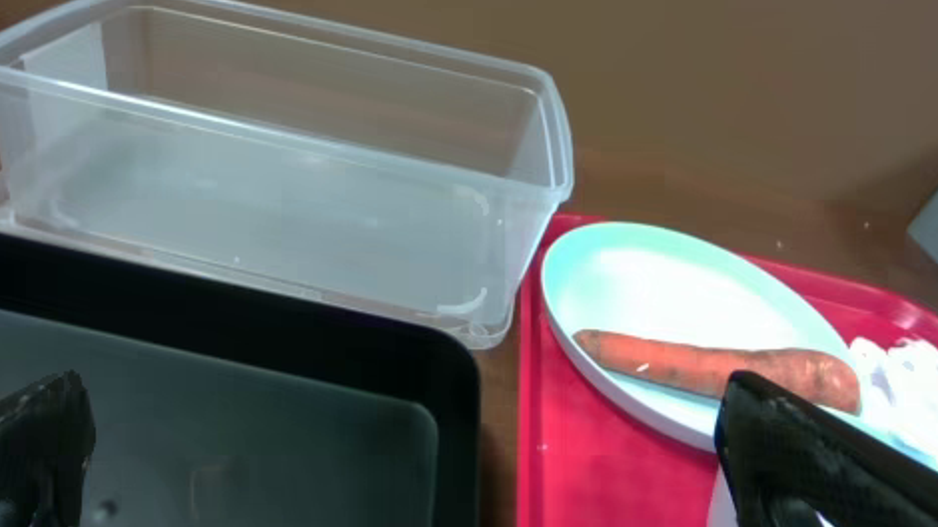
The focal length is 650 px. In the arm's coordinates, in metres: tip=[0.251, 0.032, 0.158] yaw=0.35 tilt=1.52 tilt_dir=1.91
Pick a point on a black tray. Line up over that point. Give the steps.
Black tray: at (286, 408)
Spot straight below the gripper: below the image
Error right in the image ≈ -0.025 m
Error up in the image ≈ 0.138 m
Image right, in the arm's axes = (cos(yaw), sin(yaw)) = (cos(0.35), sin(0.35)) = (0.939, 0.343)
Image up, in the arm's axes = (-sin(yaw), cos(yaw)) = (-0.343, 0.939)
Move = error right × image right + error up × image up = -0.025 × (0.939, 0.343) + 0.138 × (-0.343, 0.939) = (-0.071, 0.121) m
Target = tip + move = (0.251, 0.032) + (-0.071, 0.121) = (0.180, 0.153) m
Distance to move = √((-0.071)² + 0.121²) = 0.140 m
Lined up already (within 0.02 m)? 0.140 ≥ 0.02, so no
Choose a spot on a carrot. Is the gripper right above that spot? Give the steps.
Carrot: at (695, 368)
Spot straight below the gripper: below the image
Error right in the image ≈ 0.179 m
Error up in the image ≈ 0.177 m
Image right, in the arm's axes = (cos(yaw), sin(yaw)) = (cos(0.35), sin(0.35)) = (0.939, 0.343)
Image up, in the arm's axes = (-sin(yaw), cos(yaw)) = (-0.343, 0.939)
Move = error right × image right + error up × image up = 0.179 × (0.939, 0.343) + 0.177 × (-0.343, 0.939) = (0.107, 0.228) m
Target = tip + move = (0.251, 0.032) + (0.107, 0.228) = (0.358, 0.260) m
Distance to move = √(0.107² + 0.228²) = 0.252 m
Lined up (within 0.02 m)? 0.252 ≥ 0.02, so no
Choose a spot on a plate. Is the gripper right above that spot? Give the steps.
Plate: at (641, 282)
Spot straight below the gripper: below the image
Error right in the image ≈ 0.186 m
Error up in the image ≈ 0.273 m
Image right, in the arm's axes = (cos(yaw), sin(yaw)) = (cos(0.35), sin(0.35)) = (0.939, 0.343)
Image up, in the arm's axes = (-sin(yaw), cos(yaw)) = (-0.343, 0.939)
Move = error right × image right + error up × image up = 0.186 × (0.939, 0.343) + 0.273 × (-0.343, 0.939) = (0.081, 0.320) m
Target = tip + move = (0.251, 0.032) + (0.081, 0.320) = (0.332, 0.352) m
Distance to move = √(0.081² + 0.320²) = 0.330 m
Lined up (within 0.02 m)? 0.330 ≥ 0.02, so no
